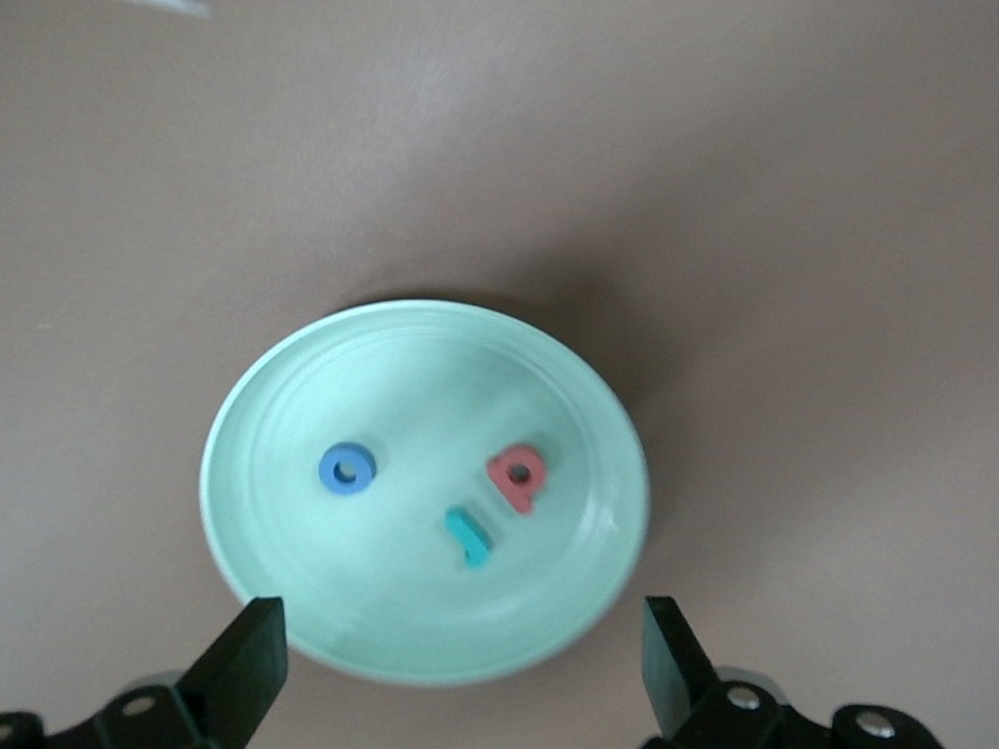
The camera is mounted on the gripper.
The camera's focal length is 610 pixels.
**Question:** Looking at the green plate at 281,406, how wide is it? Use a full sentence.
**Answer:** The green plate at 281,406 is approximately 7.7 inches in width.

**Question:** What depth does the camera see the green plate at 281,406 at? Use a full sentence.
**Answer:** The estimated depth of the green plate at 281,406 from the camera is 10.5 inches.

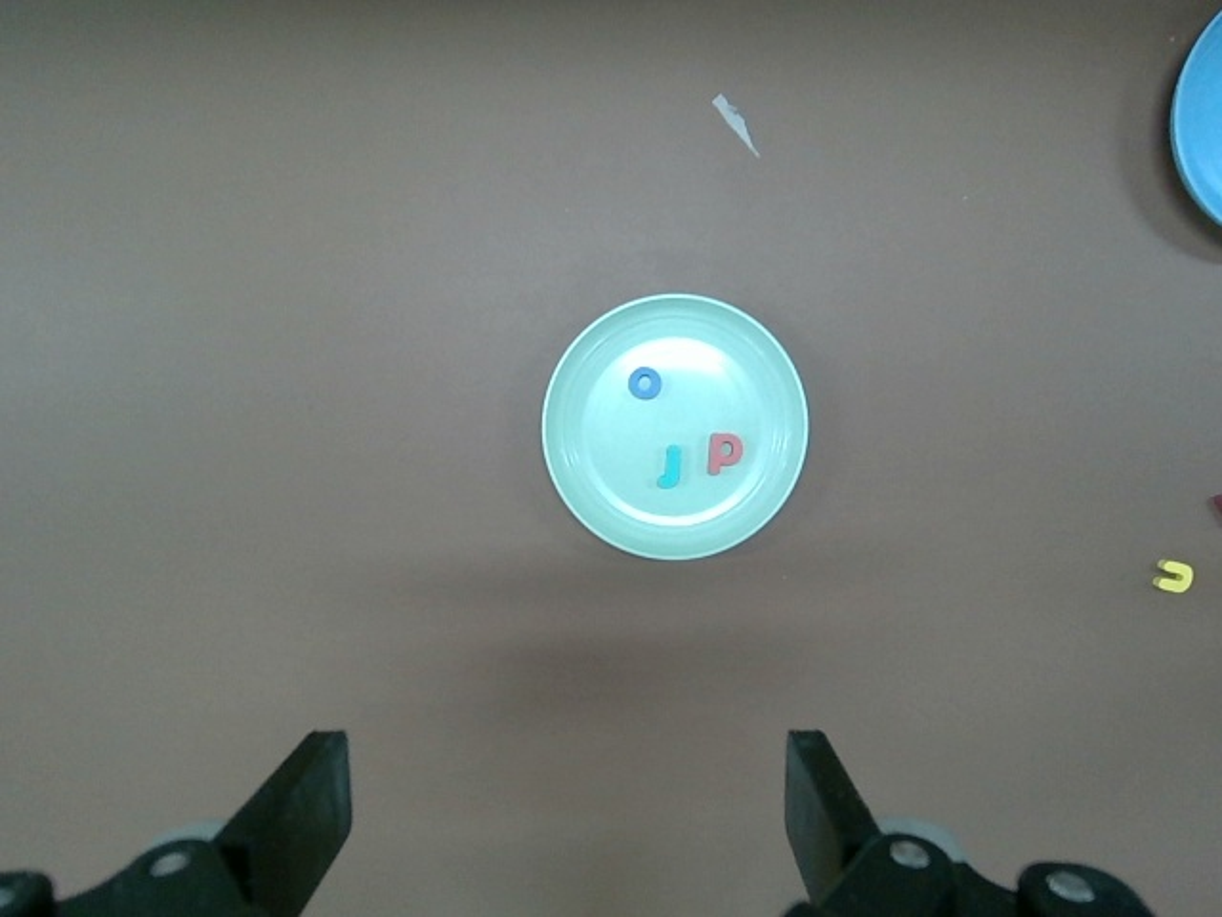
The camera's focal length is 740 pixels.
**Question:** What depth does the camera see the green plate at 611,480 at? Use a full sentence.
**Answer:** The estimated depth of the green plate at 611,480 from the camera is 22.6 inches.

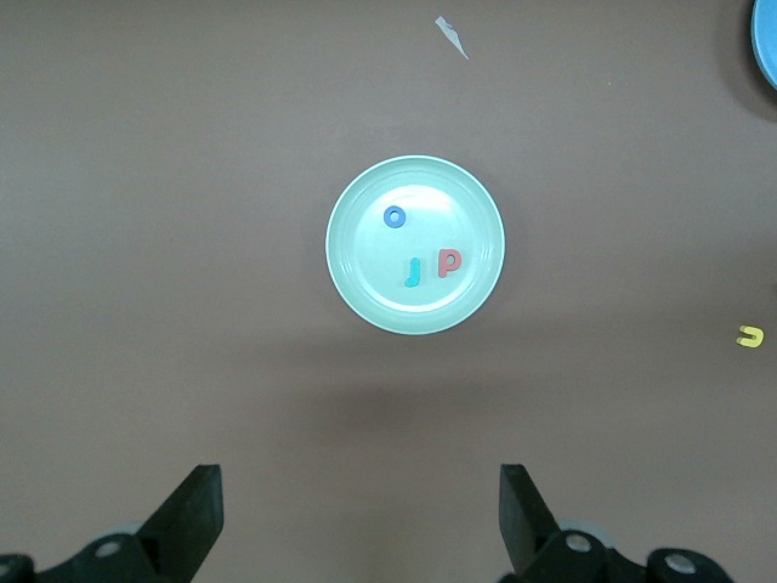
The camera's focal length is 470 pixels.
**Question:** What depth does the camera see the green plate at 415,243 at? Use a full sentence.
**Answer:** The estimated depth of the green plate at 415,243 from the camera is 21.3 inches.

